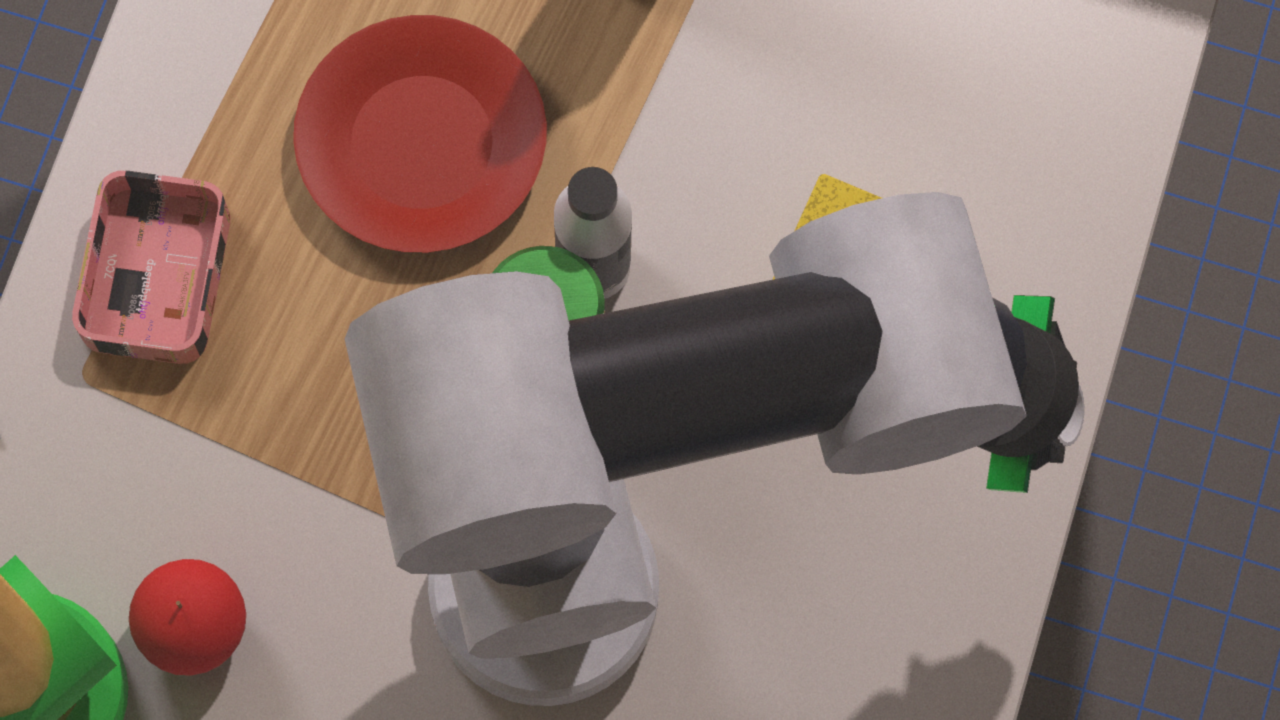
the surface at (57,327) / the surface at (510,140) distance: 0.31 m.
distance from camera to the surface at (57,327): 1.92 m.
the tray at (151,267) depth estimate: 1.93 m.
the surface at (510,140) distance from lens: 1.95 m.
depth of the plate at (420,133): 1.95 m.
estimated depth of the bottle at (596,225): 1.81 m.
